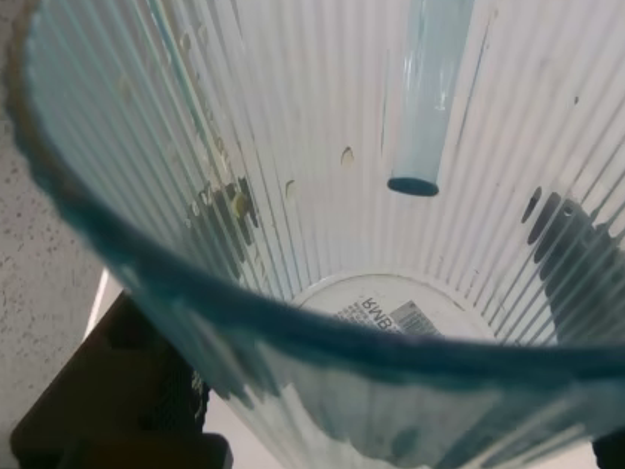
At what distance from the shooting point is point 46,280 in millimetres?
306

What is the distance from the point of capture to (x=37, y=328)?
318 mm

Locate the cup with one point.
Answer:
(441,252)

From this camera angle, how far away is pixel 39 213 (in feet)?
0.890

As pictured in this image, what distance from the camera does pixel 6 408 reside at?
327mm

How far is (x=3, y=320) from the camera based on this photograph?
28.2 centimetres
